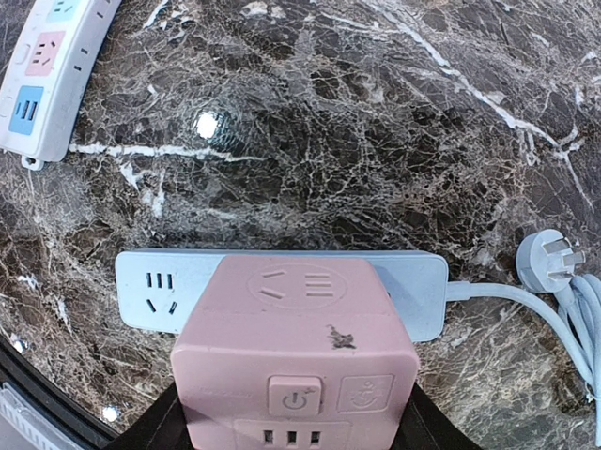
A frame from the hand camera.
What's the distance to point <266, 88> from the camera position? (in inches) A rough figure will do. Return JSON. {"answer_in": 7}
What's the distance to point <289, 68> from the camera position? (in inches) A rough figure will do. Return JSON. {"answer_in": 7}
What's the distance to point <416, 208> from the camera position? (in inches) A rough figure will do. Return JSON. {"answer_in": 7}
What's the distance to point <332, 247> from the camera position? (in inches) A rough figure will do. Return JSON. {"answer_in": 7}
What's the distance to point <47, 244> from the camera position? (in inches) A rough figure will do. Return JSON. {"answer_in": 8}
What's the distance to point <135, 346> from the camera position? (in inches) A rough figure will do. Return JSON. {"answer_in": 8}
